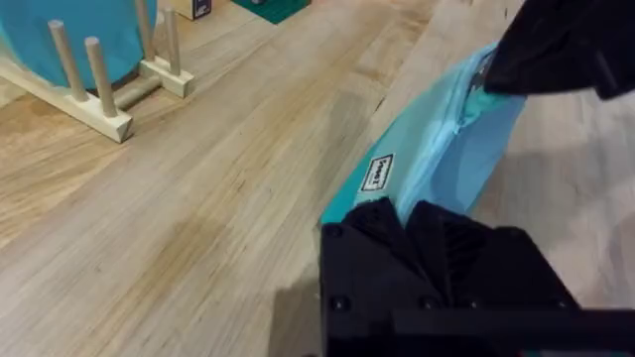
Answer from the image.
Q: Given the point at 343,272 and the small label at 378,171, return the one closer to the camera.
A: The closer one is the point at 343,272.
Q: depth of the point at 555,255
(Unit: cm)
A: The depth is 29.3 cm.
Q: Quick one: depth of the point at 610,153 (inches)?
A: Somewhere near 16.2 in.
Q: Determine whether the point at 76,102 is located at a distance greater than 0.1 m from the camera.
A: yes
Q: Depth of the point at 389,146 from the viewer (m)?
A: About 0.241 m from the camera.
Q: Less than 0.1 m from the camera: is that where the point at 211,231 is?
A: no
